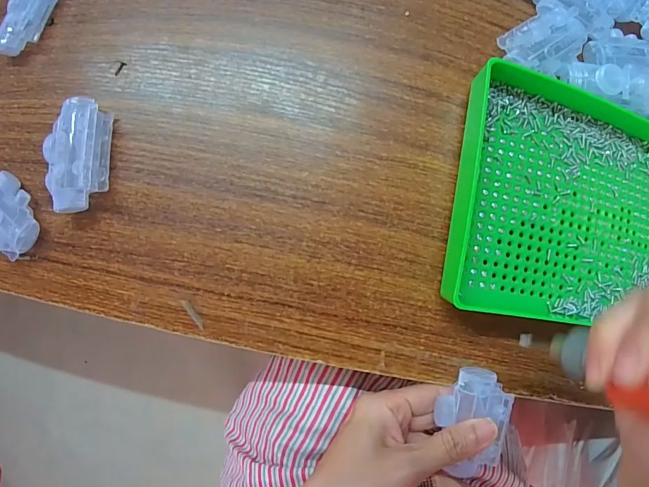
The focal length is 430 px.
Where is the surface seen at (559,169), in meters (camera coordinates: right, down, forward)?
(0.148, -0.054, 0.249)

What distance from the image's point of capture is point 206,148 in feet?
0.838

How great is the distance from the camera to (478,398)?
23.2 cm

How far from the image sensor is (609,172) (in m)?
0.249

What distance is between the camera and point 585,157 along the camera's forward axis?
0.248m

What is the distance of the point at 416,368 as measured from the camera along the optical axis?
0.843 ft

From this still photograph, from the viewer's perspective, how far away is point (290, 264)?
10.11 inches

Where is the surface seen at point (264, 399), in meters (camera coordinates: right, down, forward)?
(-0.055, 0.133, 0.358)

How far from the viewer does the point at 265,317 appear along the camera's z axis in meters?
0.255

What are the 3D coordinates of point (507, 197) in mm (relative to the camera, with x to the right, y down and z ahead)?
(110, -31, 249)

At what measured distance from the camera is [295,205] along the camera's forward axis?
10.16 inches

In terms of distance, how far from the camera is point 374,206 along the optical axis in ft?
0.849
